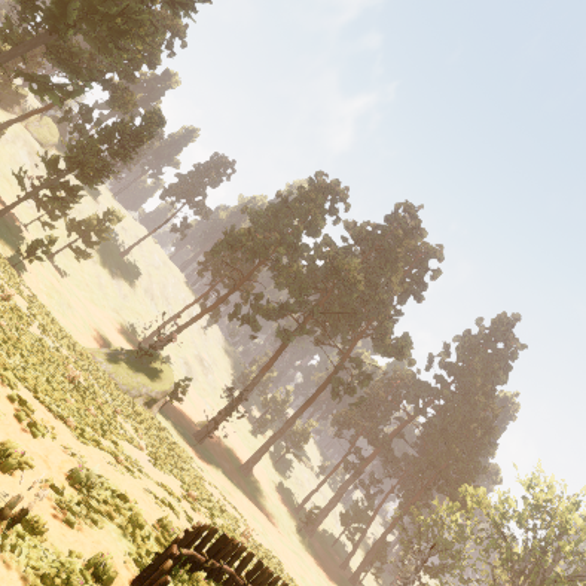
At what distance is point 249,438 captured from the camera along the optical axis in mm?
74737

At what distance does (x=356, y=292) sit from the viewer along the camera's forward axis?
5143 cm

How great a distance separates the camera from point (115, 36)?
112ft

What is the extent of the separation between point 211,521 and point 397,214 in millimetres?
43500

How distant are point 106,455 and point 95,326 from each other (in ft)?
123

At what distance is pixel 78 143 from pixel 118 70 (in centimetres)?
880

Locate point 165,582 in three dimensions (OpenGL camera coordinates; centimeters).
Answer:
(-187, -426, -786)

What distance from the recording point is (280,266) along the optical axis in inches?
1899

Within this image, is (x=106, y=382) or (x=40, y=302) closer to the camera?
(x=106, y=382)

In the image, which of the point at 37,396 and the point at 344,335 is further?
the point at 344,335

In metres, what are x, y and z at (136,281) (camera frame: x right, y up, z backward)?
(-25.20, 2.36, -78.80)

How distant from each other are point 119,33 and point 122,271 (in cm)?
4585

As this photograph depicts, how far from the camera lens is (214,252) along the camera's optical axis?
52109 mm

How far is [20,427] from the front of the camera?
1171 centimetres

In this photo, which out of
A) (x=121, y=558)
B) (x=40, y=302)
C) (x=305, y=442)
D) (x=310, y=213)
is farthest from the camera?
(x=305, y=442)

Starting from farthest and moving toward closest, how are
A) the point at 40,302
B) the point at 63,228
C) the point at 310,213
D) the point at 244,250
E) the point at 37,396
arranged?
1. the point at 63,228
2. the point at 310,213
3. the point at 244,250
4. the point at 40,302
5. the point at 37,396

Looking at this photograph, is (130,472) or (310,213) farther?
(310,213)

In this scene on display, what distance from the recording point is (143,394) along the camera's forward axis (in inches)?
1446

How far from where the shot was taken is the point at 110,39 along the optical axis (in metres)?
34.2

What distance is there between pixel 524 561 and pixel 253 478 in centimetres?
2893

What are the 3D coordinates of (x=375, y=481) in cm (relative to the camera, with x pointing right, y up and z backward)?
(1192, -2594, -7069)

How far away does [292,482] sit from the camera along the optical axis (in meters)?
78.6

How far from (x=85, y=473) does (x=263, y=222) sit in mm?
40441
